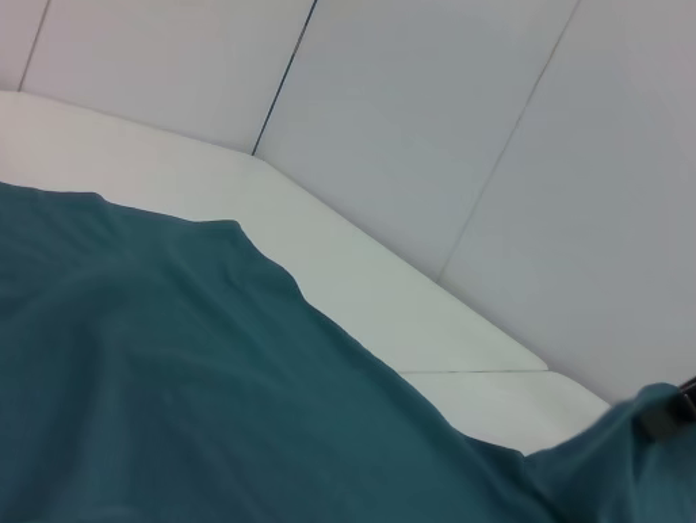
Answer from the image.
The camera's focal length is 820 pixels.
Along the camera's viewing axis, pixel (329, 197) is 1.18m out.
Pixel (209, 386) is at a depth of 0.51m.
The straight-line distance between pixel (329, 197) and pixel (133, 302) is 0.63m.
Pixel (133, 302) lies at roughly 0.57m from the camera.
